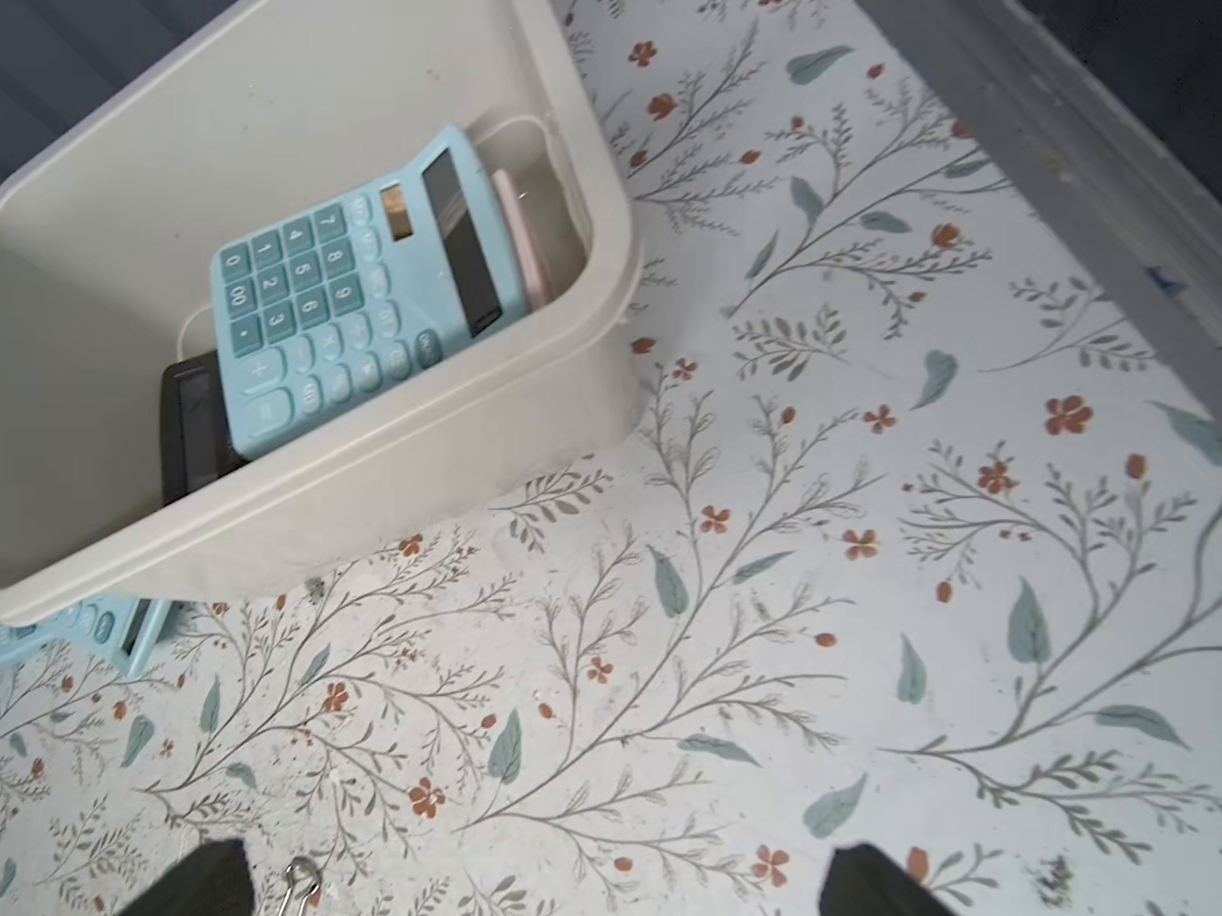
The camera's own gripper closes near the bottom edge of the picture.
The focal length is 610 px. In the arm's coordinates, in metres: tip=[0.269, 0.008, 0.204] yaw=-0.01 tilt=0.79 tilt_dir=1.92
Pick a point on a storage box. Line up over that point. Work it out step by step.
Storage box: at (316, 86)
Where the gripper would land: (692, 763)
Gap right in the image ≈ -0.144 m
Gap up in the image ≈ 0.286 m
Image right, in the arm's axes = (cos(yaw), sin(yaw)) = (cos(-0.01), sin(-0.01)) = (1.000, -0.010)
Image up, in the arm's axes = (-sin(yaw), cos(yaw)) = (0.010, 1.000)
Move = gap right × image right + gap up × image up = -0.144 × (1.000, -0.010) + 0.286 × (0.010, 1.000) = (-0.141, 0.287) m
New position = tip + move = (0.269, 0.008) + (-0.141, 0.287) = (0.128, 0.295) m
Length of the move = √((-0.141)² + 0.287²) = 0.320 m
Already lined up (within 0.02 m)? 0.320 ≥ 0.02, so no
